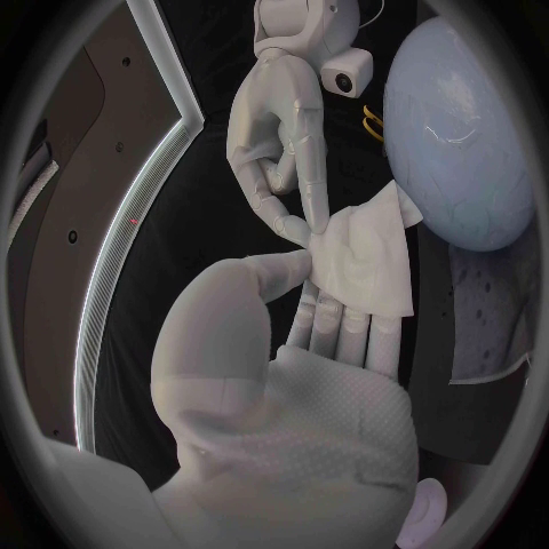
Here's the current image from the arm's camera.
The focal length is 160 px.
<question>Find the real distance, not the image one, between the spot at pixel (376, 134) and the spot at pixel (145, 368). Answer in millimeters. Number only.</question>
<answer>1168</answer>
<question>Need depth of the spot at pixel (145, 368) from the camera. Answer in millimeters. Number only.</question>
<answer>596</answer>
<question>Looking at this photo, what's the depth of the spot at pixel (152, 229)? Answer in millimeters. Number only.</question>
<answer>896</answer>
<question>Tell me how much more distant the spot at pixel (247, 216) is than the spot at pixel (391, 153). Answer in millimeters. Number only.</question>
<answer>616</answer>
<question>Now find how far the spot at pixel (152, 229) is from the spot at pixel (391, 153). Answer in millimeters. Number only.</question>
<answer>1290</answer>
<question>Depth to the spot at pixel (174, 271), please. Answer in millimeters. Number only.</question>
<answer>742</answer>
<question>What's the camera's distance to the spot at pixel (173, 224)? Answer in millimeters. Number only.</question>
<answer>850</answer>
<question>What distance is the spot at pixel (376, 134) from the camera at? Answer in millimeters. Number only.</question>
<answer>235</answer>
